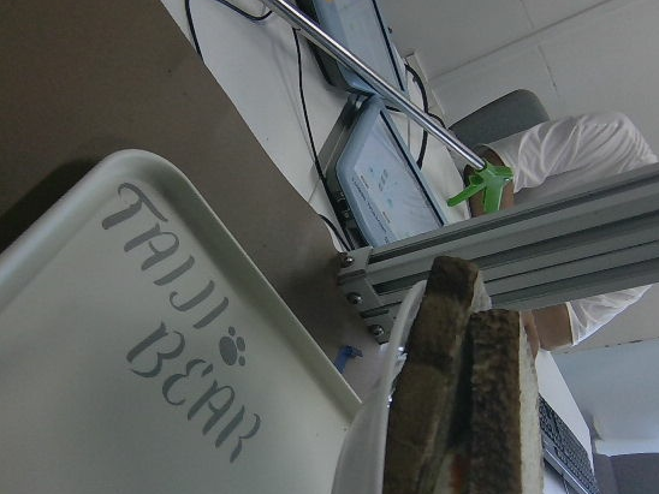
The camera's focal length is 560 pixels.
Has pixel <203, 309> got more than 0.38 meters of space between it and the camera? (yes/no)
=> no
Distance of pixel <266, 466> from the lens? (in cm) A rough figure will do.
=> The camera is 28 centimeters from pixel <266, 466>.
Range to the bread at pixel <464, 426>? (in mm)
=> Estimated at 154 millimeters.
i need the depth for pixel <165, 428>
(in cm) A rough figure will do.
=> Pixel <165, 428> sits about 23 centimeters away.
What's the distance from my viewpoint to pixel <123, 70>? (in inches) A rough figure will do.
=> Roughly 11 inches from the viewpoint.
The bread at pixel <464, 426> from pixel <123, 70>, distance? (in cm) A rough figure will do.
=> ~22 centimeters
